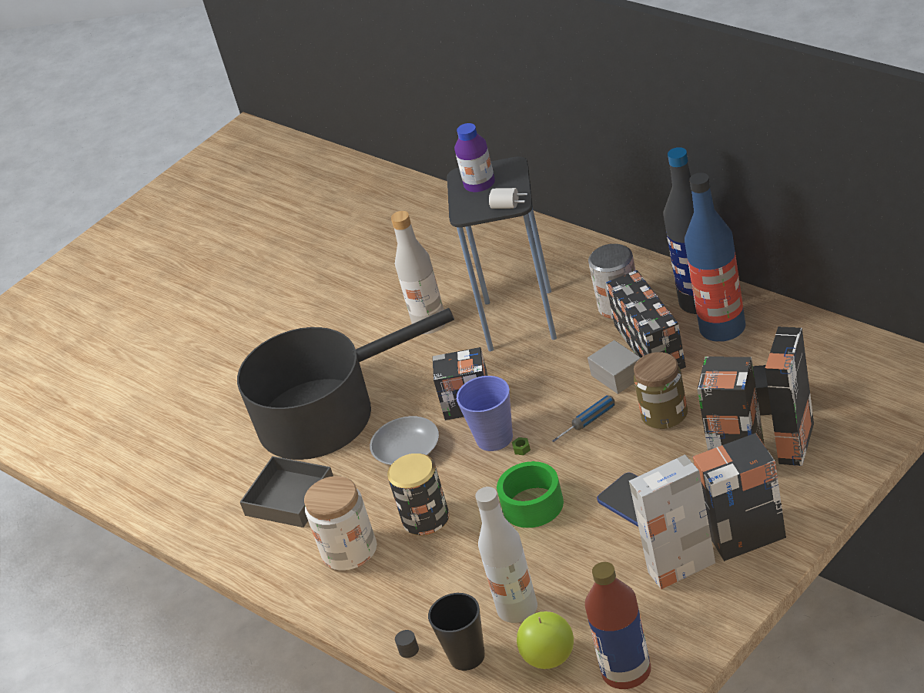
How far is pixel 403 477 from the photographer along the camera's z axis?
116.34 inches

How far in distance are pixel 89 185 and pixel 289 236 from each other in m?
1.728

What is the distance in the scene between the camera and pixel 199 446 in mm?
3277

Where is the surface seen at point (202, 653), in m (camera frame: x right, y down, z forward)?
(-0.508, 0.601, 3.869)

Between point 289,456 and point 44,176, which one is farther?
point 44,176

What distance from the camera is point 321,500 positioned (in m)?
2.932

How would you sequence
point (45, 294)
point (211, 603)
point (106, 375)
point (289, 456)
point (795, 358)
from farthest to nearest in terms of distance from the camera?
point (211, 603) > point (45, 294) > point (106, 375) > point (289, 456) > point (795, 358)

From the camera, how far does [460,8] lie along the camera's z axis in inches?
132.87

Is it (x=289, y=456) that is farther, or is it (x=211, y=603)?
(x=211, y=603)

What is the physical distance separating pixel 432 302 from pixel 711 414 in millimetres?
642

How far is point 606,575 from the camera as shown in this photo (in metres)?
2.593

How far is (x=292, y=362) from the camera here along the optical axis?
3312 mm

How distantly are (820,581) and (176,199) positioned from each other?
1.438 meters

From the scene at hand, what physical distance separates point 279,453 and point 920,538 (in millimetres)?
1123

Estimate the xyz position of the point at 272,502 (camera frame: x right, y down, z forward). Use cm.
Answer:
(-30.0, 24.7, 313.2)

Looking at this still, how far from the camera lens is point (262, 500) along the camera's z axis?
314.1 cm

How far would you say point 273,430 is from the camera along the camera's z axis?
3.170 m
